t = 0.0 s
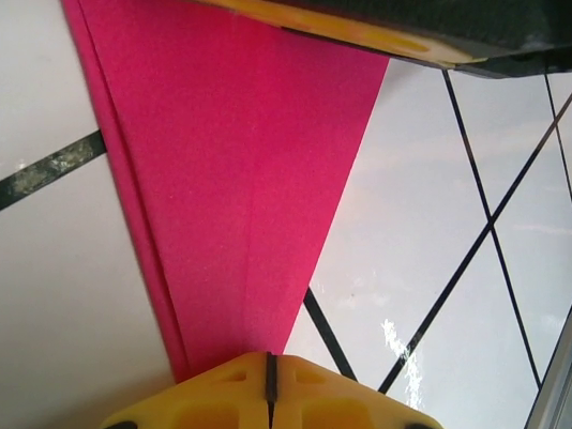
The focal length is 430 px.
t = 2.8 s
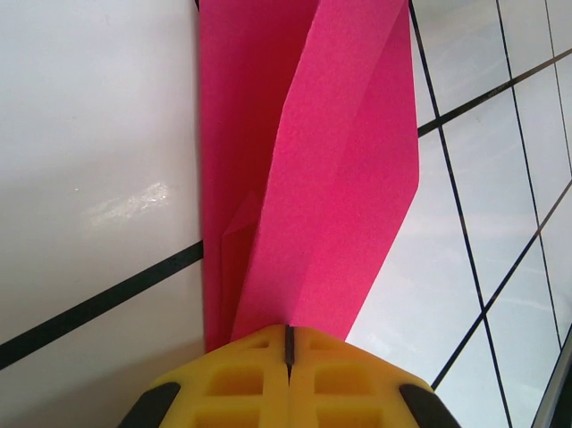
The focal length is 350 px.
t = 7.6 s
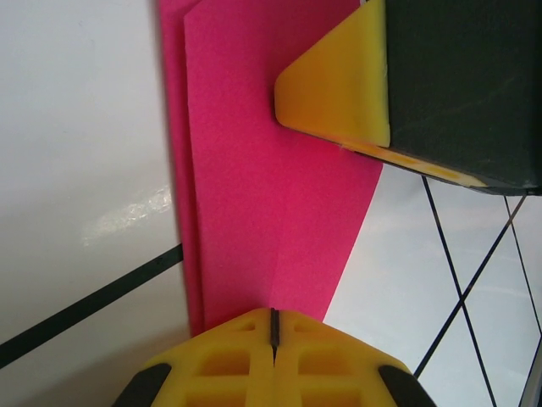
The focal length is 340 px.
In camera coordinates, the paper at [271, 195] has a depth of 103 millimeters.
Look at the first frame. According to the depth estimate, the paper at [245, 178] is 95 millimeters from the camera.
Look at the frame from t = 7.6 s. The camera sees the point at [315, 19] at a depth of 122 millimeters.
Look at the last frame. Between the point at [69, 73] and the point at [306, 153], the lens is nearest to the point at [69, 73].
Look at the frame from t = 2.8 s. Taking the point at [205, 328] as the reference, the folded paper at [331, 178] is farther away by 23 millimeters.
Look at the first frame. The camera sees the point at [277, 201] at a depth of 101 millimeters.
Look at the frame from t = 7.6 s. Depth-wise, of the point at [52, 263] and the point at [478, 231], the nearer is the point at [52, 263].
